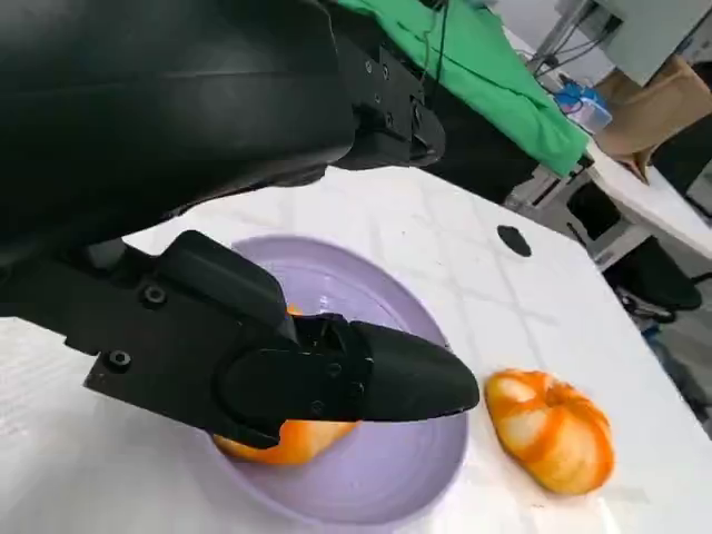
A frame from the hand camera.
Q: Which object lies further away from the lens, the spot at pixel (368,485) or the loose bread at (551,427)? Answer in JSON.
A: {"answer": "loose bread at (551,427)"}
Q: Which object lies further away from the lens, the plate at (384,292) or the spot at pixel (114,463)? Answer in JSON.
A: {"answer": "plate at (384,292)"}
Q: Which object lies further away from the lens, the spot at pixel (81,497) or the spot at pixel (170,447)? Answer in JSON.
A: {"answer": "spot at pixel (170,447)"}
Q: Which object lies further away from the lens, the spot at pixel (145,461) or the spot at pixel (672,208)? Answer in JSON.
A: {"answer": "spot at pixel (672,208)"}
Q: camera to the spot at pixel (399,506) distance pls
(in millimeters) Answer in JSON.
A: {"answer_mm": 239}
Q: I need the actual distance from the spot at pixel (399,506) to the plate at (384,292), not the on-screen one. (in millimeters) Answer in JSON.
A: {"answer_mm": 158}
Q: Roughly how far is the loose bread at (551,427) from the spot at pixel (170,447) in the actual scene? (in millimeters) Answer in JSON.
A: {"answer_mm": 254}
